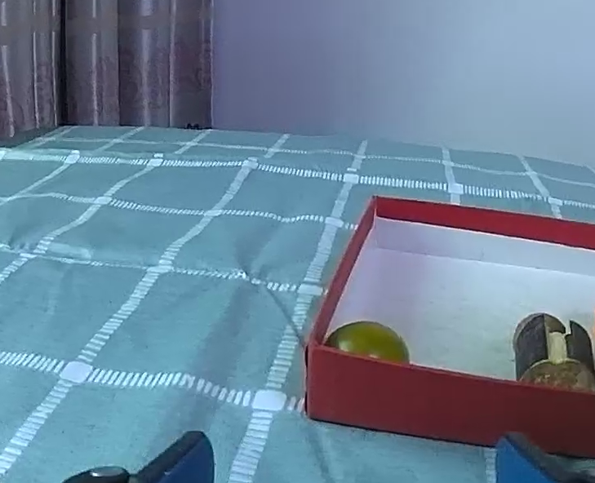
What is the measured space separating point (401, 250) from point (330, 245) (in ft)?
0.150

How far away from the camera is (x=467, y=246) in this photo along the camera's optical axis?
37.3 centimetres

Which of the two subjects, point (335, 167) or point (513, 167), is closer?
point (335, 167)

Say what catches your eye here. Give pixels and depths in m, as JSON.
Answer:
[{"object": "green tomato", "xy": [366, 340], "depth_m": 0.229}, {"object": "white floor", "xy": [465, 328], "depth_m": 0.297}]

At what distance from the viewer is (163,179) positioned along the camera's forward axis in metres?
0.508

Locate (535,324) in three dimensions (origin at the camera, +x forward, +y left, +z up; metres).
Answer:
(0.240, -0.099, -0.034)

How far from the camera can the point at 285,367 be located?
0.262 meters

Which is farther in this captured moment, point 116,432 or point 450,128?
point 450,128

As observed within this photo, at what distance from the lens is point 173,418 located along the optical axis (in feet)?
0.732

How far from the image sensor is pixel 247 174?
0.524 meters

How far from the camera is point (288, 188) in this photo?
19.45 inches

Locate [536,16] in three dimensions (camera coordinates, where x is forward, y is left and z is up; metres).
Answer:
(1.043, -0.443, 0.438)

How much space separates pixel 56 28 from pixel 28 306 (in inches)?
32.03

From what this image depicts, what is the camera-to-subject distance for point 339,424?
0.228 m

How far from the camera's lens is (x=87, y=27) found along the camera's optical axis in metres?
0.981

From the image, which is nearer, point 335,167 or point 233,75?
point 335,167

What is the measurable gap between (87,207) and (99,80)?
0.670 meters

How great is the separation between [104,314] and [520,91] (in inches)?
39.98
